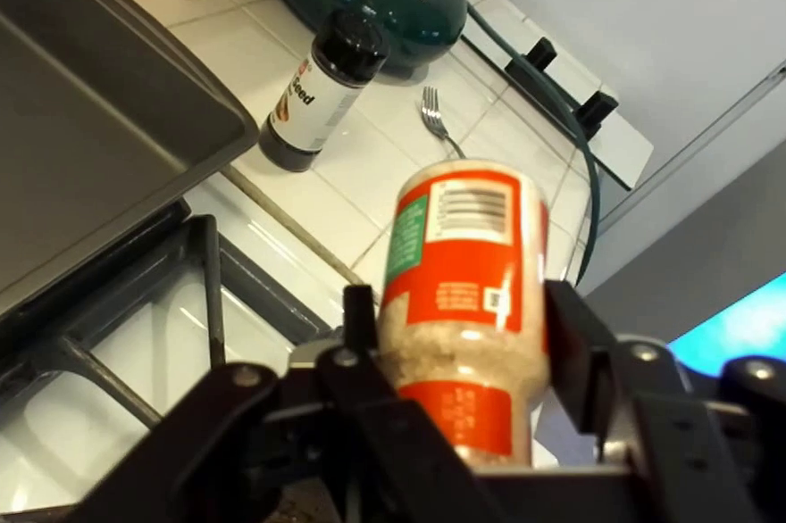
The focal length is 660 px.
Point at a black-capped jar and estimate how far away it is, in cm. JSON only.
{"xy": [321, 95], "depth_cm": 42.0}
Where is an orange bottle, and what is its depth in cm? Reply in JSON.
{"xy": [466, 317], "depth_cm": 13.9}
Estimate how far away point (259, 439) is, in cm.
11.3
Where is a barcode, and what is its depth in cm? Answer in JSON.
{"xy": [472, 211], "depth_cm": 15.7}
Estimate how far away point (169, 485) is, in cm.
9.0
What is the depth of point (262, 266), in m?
0.402
